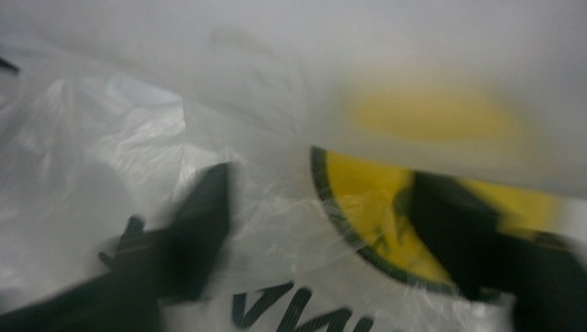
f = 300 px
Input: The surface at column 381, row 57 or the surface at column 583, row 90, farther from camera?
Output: The surface at column 583, row 90 is farther.
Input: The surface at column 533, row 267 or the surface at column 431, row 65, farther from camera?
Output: The surface at column 431, row 65 is farther.
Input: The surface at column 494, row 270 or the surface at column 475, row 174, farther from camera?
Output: The surface at column 475, row 174 is farther.
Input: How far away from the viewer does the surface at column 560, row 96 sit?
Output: Roughly 0.194 m from the viewpoint.
